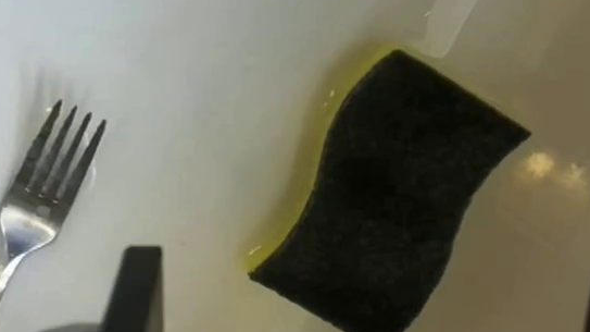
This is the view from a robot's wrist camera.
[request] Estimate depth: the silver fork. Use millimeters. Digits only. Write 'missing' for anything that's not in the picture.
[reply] 334
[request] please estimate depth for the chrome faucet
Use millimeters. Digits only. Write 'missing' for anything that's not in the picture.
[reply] missing
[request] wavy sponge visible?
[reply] Yes
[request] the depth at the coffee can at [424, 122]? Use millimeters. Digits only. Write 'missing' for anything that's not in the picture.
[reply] missing
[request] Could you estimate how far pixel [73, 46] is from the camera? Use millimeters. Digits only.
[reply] 322
